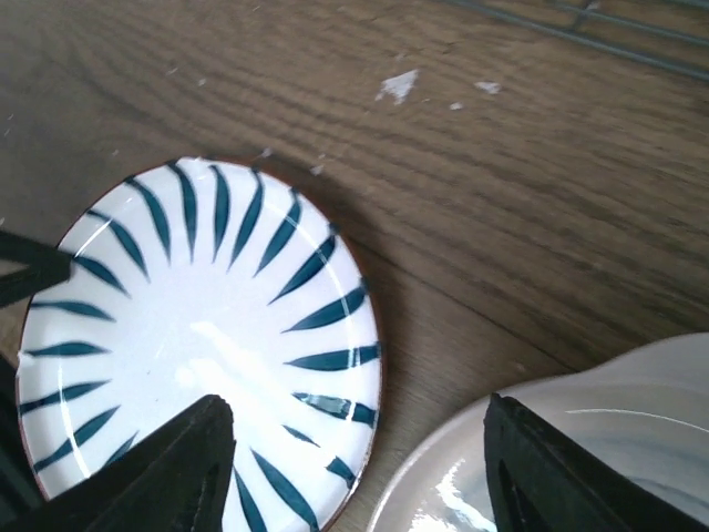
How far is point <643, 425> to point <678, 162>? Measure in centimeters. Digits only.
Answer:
10.2
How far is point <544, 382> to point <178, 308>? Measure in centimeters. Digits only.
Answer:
17.9
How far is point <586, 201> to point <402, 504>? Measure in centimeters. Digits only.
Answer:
14.6
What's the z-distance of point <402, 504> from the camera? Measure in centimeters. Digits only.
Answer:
17.5
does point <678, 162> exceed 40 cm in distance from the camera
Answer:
no
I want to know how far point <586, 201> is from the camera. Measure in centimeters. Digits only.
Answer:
17.7
